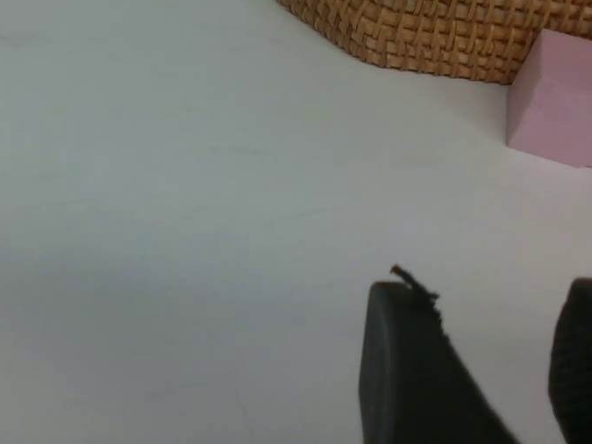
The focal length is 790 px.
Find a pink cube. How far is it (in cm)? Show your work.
Pixel: (573, 98)
Endpoints: (555, 161), (591, 41)
Size in pixels = √((591 − 555)² + (161 − 41)²) = 125 px
Real size ≈ 4.6 cm
Depth = focal length × real size / size in pixels = 790 × 4.6 / 125 = 29.1 cm
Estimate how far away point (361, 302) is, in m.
0.247
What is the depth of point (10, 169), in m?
0.268
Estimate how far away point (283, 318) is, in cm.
23.9
